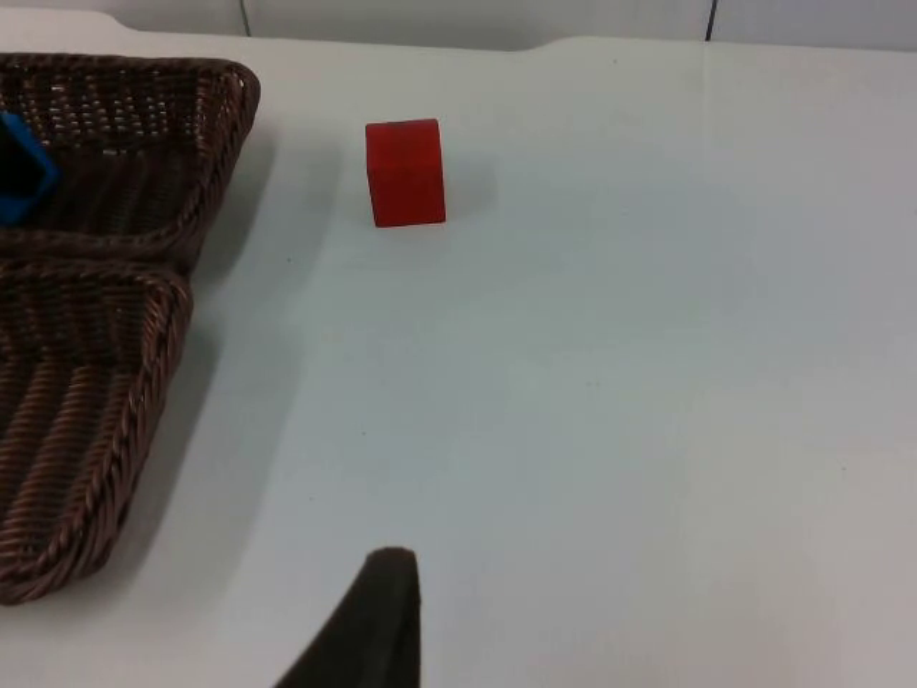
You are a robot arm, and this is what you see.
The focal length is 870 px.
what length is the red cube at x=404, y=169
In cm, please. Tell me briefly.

Best guess, 6.6 centimeters.

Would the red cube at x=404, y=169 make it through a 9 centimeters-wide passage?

yes

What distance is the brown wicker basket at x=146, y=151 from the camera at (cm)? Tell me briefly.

62.4 centimeters from the camera.

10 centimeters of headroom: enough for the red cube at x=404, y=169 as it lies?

yes

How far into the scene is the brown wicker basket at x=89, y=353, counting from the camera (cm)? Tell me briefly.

Maybe 49.6 centimeters.

